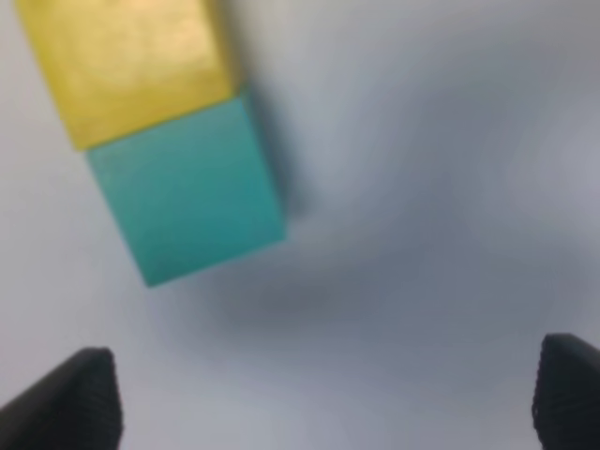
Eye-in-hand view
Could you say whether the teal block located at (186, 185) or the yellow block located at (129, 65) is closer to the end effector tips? teal block
